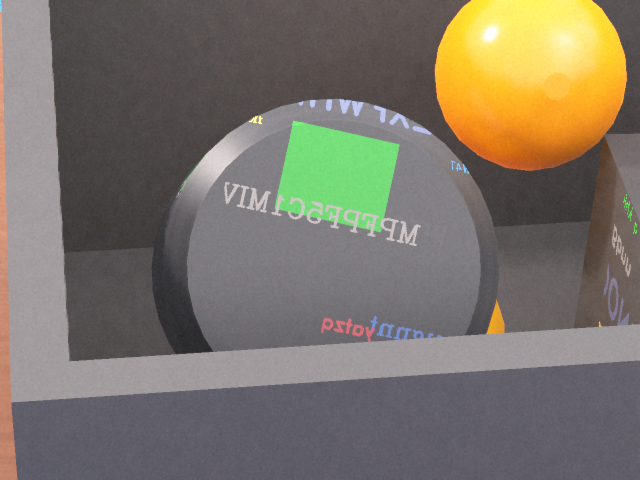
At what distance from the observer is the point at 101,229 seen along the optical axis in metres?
0.825

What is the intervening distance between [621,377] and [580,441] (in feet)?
0.064

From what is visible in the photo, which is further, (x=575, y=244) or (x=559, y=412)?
(x=575, y=244)

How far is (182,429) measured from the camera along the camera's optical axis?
0.509 metres

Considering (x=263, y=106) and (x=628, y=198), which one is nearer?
(x=628, y=198)

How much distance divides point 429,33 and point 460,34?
0.261ft

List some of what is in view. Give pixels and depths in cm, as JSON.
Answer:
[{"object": "jar", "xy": [324, 236], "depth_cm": 60.1}]

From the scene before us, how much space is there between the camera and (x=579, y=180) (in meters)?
0.838

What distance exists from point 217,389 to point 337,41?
30.7 cm

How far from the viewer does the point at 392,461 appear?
522 mm

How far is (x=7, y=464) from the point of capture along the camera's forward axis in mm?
740

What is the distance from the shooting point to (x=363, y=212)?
60.2cm

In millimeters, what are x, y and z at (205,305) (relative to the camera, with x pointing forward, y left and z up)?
(597, 29, -17)

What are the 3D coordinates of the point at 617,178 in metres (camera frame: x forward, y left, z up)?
(0.716, -0.092, 0.019)

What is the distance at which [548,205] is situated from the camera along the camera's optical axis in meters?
0.843

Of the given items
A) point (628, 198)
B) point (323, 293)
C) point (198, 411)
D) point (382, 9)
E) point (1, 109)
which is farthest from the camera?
point (1, 109)

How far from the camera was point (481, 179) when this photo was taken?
83.3 cm
